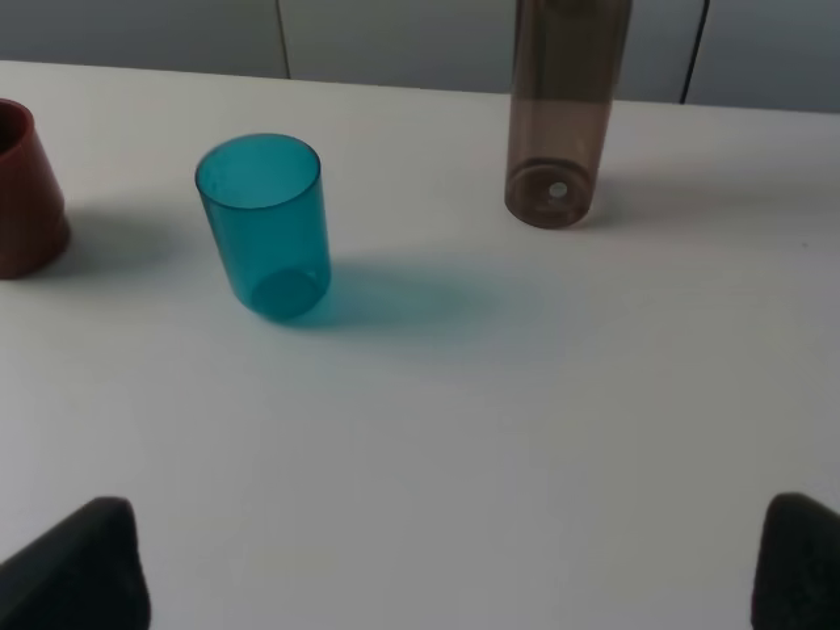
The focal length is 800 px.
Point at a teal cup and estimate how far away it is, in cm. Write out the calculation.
Location: (265, 223)
Endpoints: (246, 135), (304, 315)
Size in pixels = √((304 − 246)² + (315 − 135)²) = 189 px
True size ≈ 11.4 cm
Depth = focal length × true size ÷ size in pixels = 800 × 11.4 ÷ 189 = 48.3 cm
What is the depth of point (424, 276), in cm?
52.6
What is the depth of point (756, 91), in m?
0.81
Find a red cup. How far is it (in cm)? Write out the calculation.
Location: (26, 190)
Endpoints: (34, 127), (34, 271)
Size in pixels = 271 − 127 = 144 px
True size ≈ 9.2 cm
Depth = focal length × true size ÷ size in pixels = 800 × 9.2 ÷ 144 = 51.1 cm
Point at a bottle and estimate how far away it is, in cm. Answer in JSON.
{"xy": [563, 106], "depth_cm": 49.6}
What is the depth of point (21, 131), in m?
0.50
